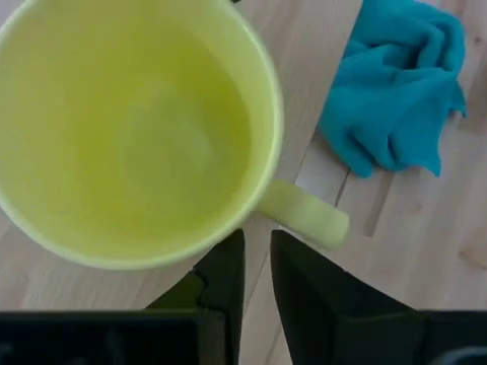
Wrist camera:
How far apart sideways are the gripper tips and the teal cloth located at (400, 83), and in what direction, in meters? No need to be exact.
0.14 meters right

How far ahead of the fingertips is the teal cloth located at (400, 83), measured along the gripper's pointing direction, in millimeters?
about 199 millimeters

